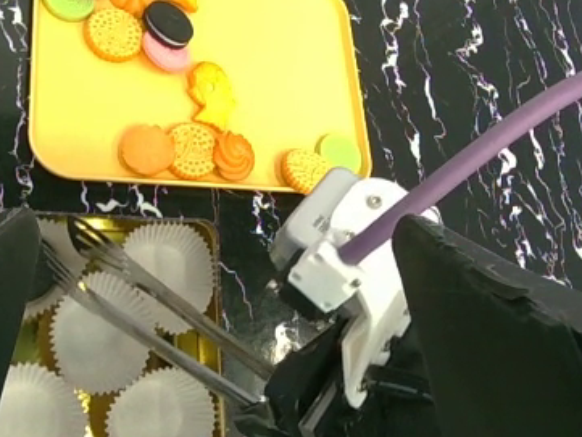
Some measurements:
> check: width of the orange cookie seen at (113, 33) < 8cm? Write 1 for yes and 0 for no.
1
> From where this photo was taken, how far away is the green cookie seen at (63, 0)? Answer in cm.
51.2cm.
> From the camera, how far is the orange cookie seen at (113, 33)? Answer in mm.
517mm.
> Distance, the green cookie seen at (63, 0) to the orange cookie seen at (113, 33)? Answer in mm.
48mm.
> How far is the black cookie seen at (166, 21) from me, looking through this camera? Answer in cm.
53.1cm.
